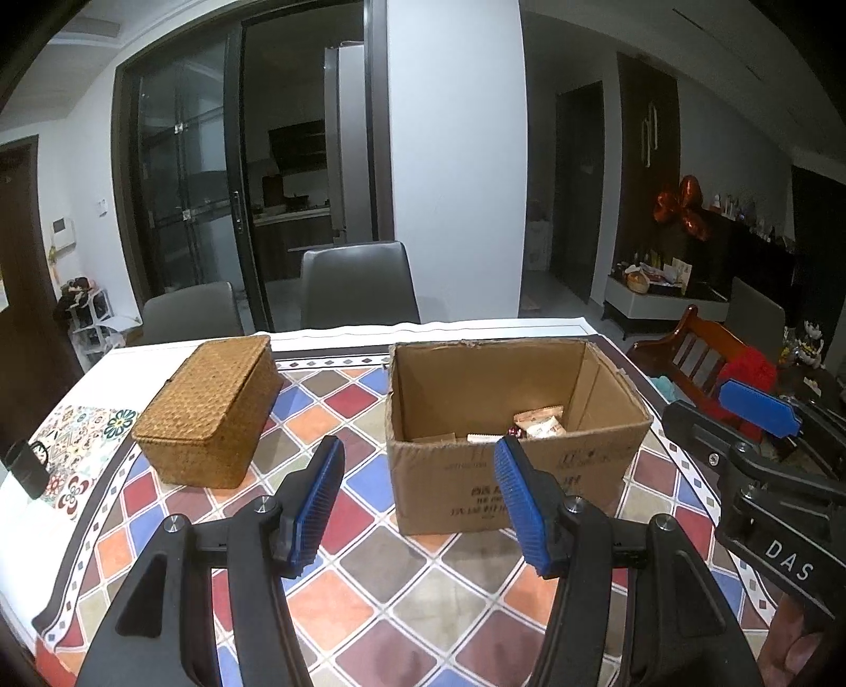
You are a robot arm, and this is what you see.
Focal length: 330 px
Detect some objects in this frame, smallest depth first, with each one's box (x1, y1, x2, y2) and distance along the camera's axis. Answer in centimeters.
woven wicker basket: [132, 336, 282, 488]; 32.2 cm
cardboard box: [386, 338, 651, 535]; 38.3 cm
black chair: [142, 282, 244, 345]; 78.6 cm
black chair: [301, 242, 420, 329]; 107.5 cm
white refrigerator: [324, 42, 374, 244]; 134.0 cm
red balloon: [653, 191, 680, 224]; 176.7 cm

